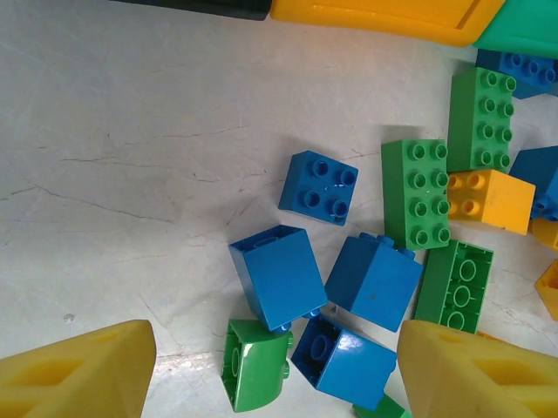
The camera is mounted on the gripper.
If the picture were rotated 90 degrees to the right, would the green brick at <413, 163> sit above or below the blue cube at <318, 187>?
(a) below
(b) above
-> (a)
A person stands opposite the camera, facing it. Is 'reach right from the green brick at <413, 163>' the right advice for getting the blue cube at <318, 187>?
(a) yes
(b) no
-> (a)
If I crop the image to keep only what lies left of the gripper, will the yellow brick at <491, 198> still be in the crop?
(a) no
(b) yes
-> (a)
